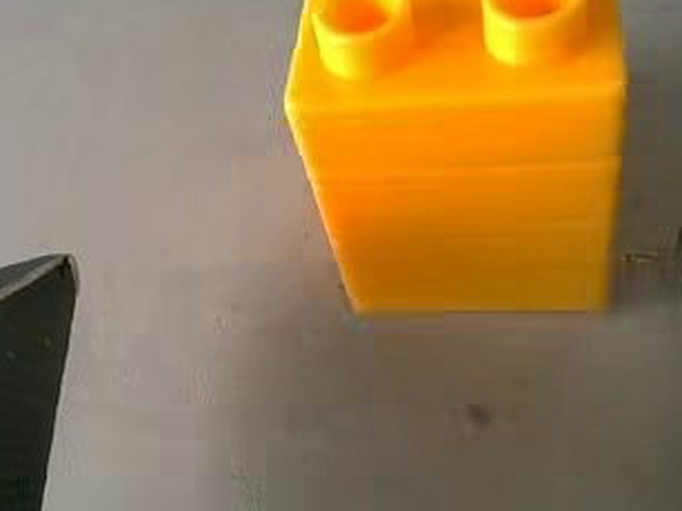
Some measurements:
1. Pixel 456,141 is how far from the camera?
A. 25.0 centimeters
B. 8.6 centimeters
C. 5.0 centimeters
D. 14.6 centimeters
B
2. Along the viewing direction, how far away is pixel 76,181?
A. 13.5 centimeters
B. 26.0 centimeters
A
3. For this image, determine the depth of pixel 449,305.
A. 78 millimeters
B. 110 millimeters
B
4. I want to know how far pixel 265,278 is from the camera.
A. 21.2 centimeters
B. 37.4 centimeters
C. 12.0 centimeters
C
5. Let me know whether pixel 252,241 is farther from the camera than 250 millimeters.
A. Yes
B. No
B
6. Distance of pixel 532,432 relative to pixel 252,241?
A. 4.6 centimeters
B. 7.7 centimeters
A
